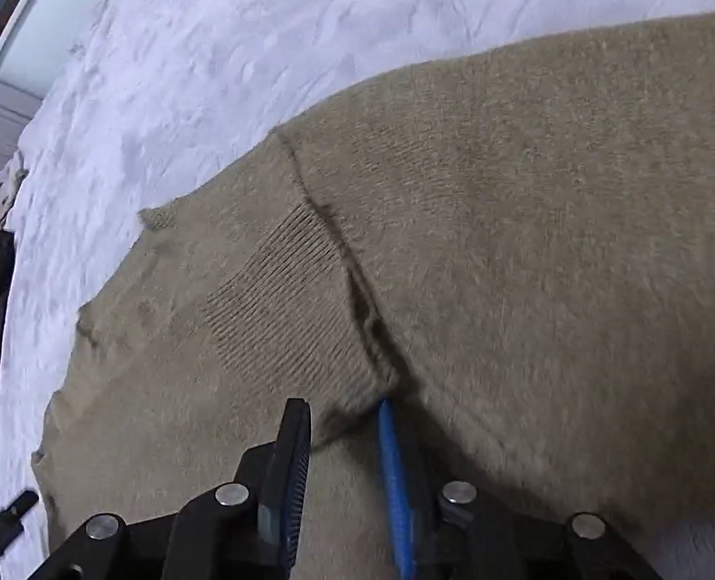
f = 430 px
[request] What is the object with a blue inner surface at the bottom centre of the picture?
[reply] A robotic gripper finger
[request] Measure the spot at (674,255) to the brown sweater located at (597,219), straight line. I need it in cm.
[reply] 2.3
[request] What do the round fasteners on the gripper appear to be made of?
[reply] Silver-coloured metal
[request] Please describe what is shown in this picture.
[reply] A black gripper with a blue-faced finger is positioned over a brown knitted garment, partly folded on a pale lavender, textured fabric surface.
